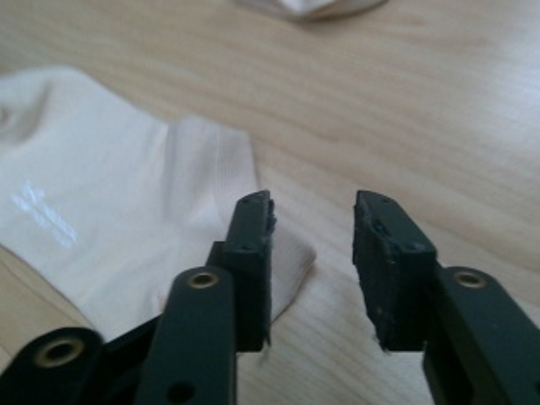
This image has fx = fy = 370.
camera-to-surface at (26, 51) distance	8.4 inches.
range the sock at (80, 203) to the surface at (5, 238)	1.2 inches.
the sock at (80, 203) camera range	6.2 inches.
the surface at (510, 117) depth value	6.2 inches.
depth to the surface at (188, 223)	5.4 inches.
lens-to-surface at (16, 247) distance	5.9 inches.
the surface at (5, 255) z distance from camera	5.9 inches.
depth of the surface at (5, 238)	6.0 inches.
